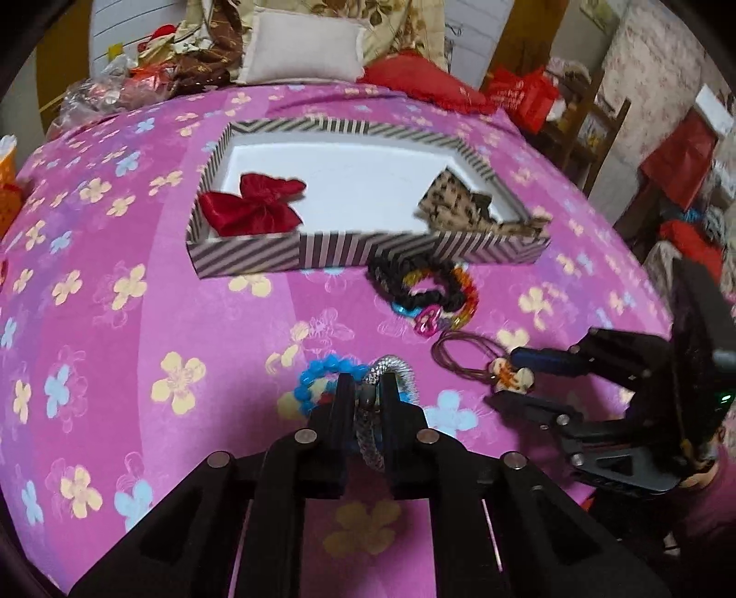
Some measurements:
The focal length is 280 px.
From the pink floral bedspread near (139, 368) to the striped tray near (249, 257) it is 106mm.
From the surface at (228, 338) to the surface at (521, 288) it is 253mm.
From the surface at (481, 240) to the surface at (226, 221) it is 195mm.
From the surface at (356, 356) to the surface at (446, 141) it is 349mm.
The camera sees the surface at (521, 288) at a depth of 245mm.
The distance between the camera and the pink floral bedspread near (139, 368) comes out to 134mm.
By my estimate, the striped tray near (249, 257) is 174mm from the camera.
